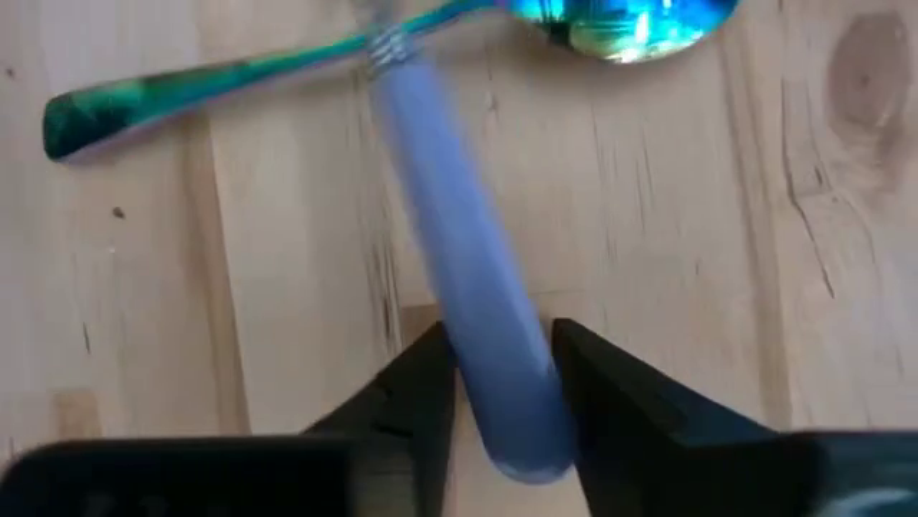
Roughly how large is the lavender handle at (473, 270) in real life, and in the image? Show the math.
Physical size ≈ 8.4 cm
Opposite edges: (405, 62), (544, 482)
Size in the image = √((544 - 405)² + (482 - 62)²) = 442 px
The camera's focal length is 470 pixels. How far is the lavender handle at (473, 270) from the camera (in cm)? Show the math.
Distance from the camera = focal length · physical size / size in the image = 470 · 8.4 / 442 = 8.9 cm
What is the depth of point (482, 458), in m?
0.11
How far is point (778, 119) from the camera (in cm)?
10.1
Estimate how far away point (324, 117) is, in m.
0.11
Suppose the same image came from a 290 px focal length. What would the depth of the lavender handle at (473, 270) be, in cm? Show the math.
Distance from the camera = focal length · physical size / size in the image = 290 · 8.4 / 442 = 5.5 cm
